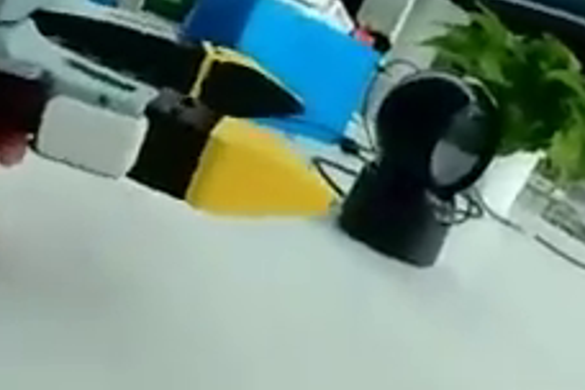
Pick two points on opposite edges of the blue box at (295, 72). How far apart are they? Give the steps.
True span ≈ 26.5 cm
Edges: (190, 13), (358, 108)
Apparent span = √((358 − 190)² + (108 − 13)²) = 193 px
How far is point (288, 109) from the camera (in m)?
0.255
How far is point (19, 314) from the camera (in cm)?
15.2
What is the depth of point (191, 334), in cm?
19.2
